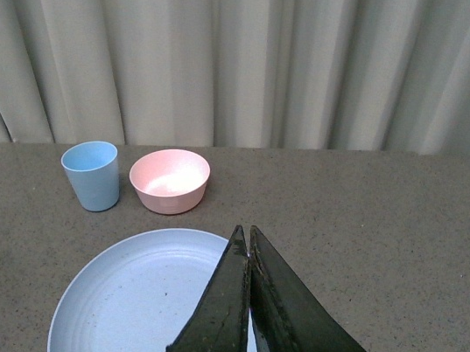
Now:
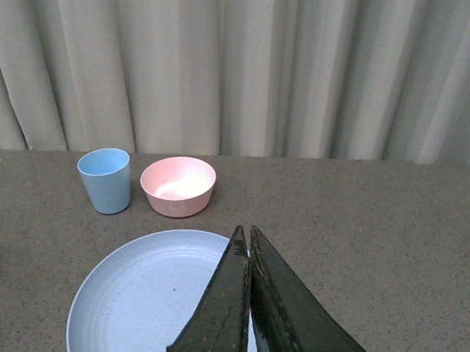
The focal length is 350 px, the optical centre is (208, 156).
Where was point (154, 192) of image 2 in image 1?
[144, 188]
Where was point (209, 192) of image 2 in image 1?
[203, 187]
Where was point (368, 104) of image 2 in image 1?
[369, 92]
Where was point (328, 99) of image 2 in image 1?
[328, 87]
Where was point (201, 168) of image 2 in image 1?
[195, 161]
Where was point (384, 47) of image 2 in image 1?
[388, 31]
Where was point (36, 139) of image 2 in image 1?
[20, 131]
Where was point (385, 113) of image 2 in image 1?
[387, 102]
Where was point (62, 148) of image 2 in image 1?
[48, 141]
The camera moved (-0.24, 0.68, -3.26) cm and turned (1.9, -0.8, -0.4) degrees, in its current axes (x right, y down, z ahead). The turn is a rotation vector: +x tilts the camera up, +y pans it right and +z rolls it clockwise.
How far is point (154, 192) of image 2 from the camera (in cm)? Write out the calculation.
Same point in image 1: (144, 188)
Lens distortion: small
Without the rotation = (144, 188) rotated by (-1.9, 0.8, 0.4) degrees = (149, 199)
Disparity in y = 199 - 192 = 7 px, too small to triangulate
Depth by eye ~ 57.5 cm
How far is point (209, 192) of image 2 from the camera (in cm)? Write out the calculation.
Same point in image 1: (203, 187)
Lens distortion: small
Without the rotation = (203, 187) rotated by (-1.9, 0.8, 0.4) degrees = (208, 199)
Disparity in y = 199 - 192 = 7 px, too small to triangulate
Depth by eye ~ 53.4 cm
